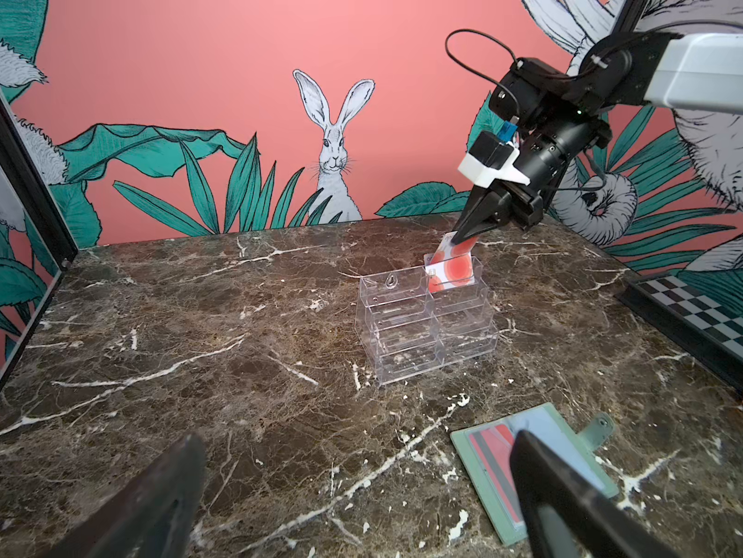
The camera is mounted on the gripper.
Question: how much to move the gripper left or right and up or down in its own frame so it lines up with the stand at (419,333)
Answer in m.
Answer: 0.110 right; 0.221 down

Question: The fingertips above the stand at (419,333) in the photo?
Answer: no

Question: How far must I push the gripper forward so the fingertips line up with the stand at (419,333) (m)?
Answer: 0.342

